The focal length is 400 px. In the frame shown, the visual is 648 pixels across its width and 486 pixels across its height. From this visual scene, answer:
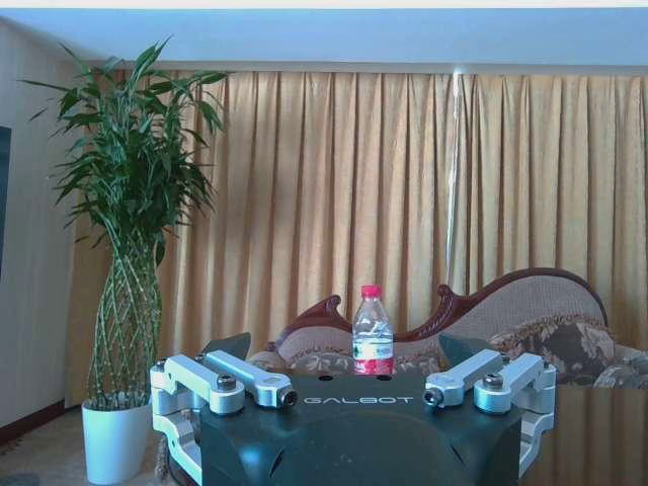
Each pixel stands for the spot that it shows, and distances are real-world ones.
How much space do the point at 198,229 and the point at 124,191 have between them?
2.645ft

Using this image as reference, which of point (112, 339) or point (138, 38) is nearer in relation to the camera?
point (112, 339)

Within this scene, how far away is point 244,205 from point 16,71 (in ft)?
4.715

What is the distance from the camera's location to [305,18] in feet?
6.434

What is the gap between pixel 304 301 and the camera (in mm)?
2609

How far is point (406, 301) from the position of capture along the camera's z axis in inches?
101.76

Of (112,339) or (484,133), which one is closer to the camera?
(112,339)

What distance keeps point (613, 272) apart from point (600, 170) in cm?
66.4

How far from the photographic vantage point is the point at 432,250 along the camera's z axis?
254.8 cm

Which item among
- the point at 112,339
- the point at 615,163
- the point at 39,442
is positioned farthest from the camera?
the point at 615,163

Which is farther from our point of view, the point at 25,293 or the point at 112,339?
the point at 25,293

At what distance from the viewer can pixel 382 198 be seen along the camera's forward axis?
263.3cm

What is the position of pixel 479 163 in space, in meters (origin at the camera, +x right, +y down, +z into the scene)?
(1.013, -0.559, 2.620)

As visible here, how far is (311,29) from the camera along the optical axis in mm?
2064

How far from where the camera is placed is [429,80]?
263.1cm

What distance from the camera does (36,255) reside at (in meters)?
2.370

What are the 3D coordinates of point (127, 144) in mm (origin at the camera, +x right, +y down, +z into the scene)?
(-945, -494, 1880)

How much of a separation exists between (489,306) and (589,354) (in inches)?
18.36

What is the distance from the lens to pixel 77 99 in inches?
83.28

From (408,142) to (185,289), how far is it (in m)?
1.765

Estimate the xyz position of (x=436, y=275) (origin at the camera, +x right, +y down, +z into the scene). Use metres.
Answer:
(0.714, 0.178, 2.562)

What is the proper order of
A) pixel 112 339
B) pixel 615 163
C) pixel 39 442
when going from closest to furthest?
1. pixel 112 339
2. pixel 39 442
3. pixel 615 163

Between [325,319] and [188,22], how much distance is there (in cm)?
168.6
